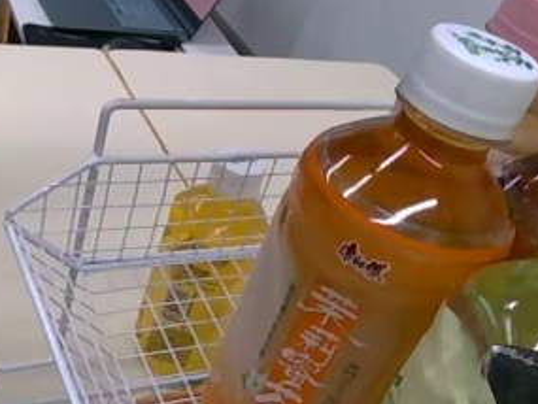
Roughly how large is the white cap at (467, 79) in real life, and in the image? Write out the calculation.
Physical span ≈ 3.1 cm
Endpoints: (422, 53), (525, 112)
Span in the image = √((525 − 422)² + (112 − 53)²) = 119 px
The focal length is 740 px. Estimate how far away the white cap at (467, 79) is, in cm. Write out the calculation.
Depth = focal length × physical span ÷ span in the image = 740 × 3.1 ÷ 119 = 19.3 cm
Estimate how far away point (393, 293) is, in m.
0.206
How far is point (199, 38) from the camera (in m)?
1.264
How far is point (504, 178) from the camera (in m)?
0.237
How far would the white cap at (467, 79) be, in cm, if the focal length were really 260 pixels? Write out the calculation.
Depth = focal length × physical span ÷ span in the image = 260 × 3.1 ÷ 119 = 6.8 cm
